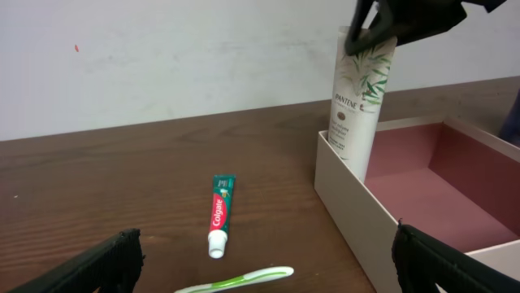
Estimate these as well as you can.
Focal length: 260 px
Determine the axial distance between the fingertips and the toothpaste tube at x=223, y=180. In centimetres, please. 25.7 cm
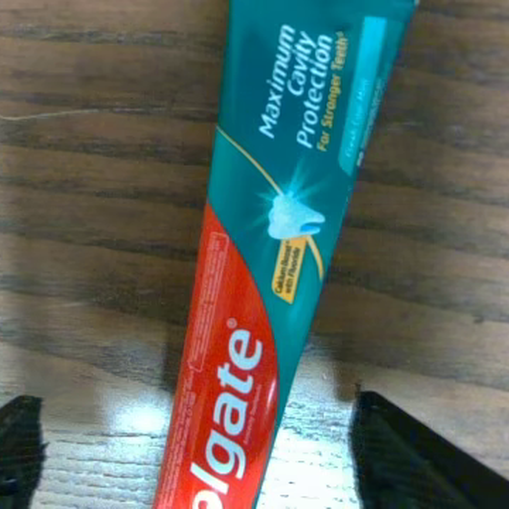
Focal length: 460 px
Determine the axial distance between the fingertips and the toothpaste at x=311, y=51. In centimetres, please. 1.6 cm
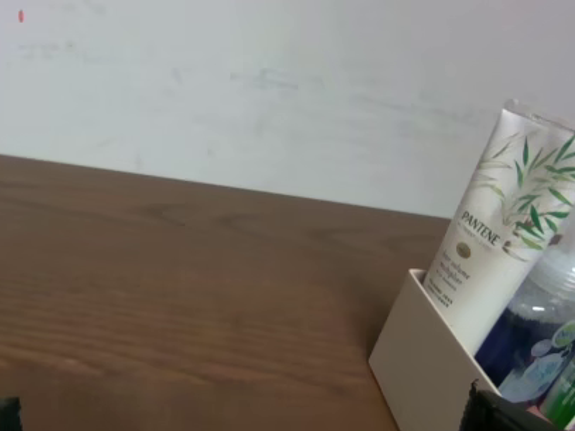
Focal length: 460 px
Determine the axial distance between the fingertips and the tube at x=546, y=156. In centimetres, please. 16.7 cm
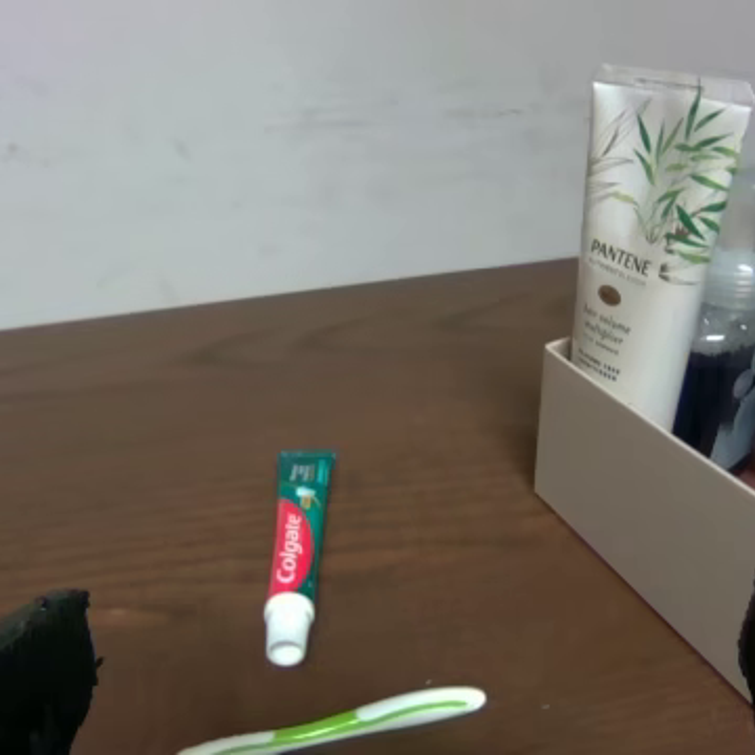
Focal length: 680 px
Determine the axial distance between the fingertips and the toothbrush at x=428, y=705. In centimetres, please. 10.7 cm
